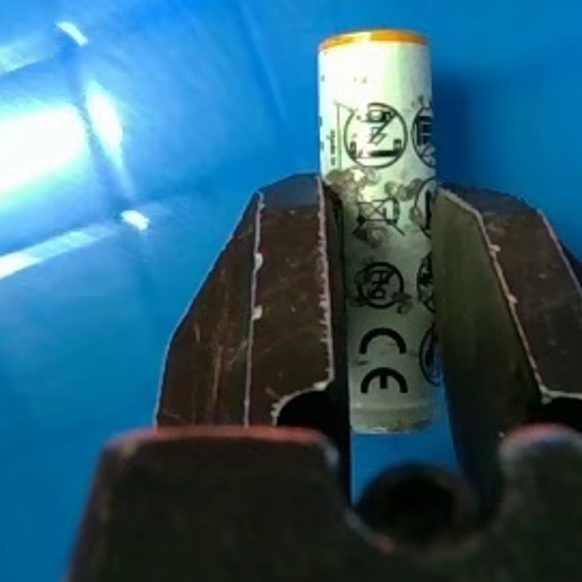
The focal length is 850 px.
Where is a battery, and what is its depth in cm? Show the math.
Location: (374, 74)
Edge pixels: (373, 30), (385, 432)
Apparent size = √((385 - 373)² + (432 - 30)²) = 402 px
True size ≈ 5.3 cm
Distance from the camera = focal length · true size / apparent size = 850 · 5.3 / 402 = 11.2 cm
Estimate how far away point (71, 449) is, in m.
0.12
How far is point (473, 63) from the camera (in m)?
0.12
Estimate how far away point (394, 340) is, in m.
0.11
